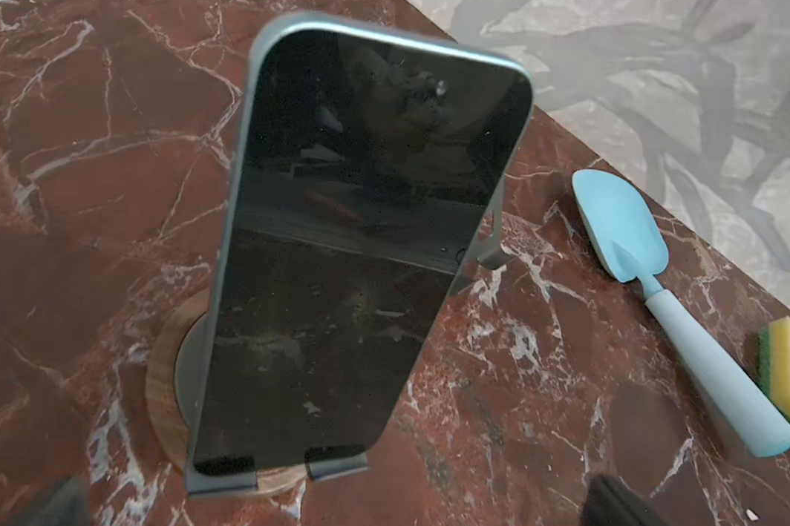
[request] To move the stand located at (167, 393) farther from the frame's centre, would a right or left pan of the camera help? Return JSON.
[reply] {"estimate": "right"}
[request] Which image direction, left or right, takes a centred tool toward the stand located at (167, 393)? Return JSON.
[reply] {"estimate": "left"}
